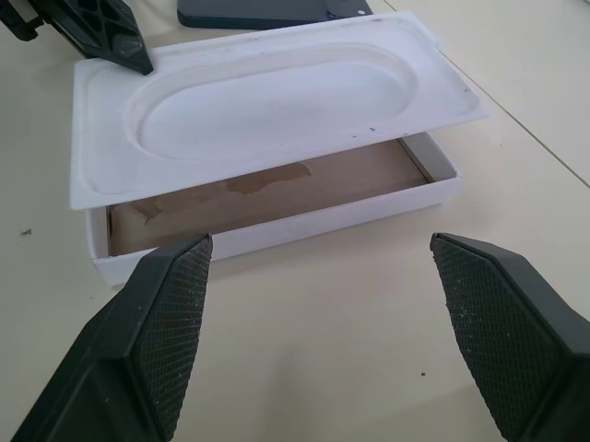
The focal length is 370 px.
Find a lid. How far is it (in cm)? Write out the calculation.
Pixel: (238, 105)
Endpoints: (73, 137), (447, 62)
Size in the image = √((447 − 73)² + (137 − 62)²) = 381 px
True size ≈ 19.2 cm
Depth = focal length × true size ÷ size in the image = 370 × 19.2 ÷ 381 = 18.6 cm
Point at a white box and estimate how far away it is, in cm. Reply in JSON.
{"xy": [115, 269], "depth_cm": 15.7}
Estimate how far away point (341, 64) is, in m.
0.199
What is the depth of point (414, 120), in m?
0.166
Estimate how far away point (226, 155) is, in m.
0.154
